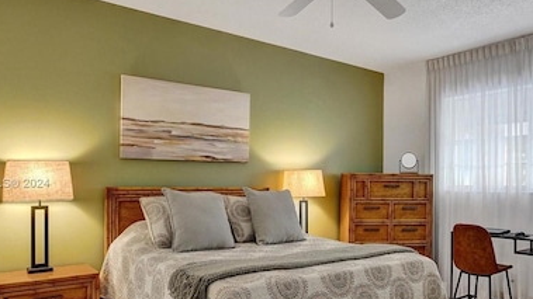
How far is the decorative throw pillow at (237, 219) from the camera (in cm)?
344.3
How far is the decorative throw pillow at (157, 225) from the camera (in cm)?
307.2
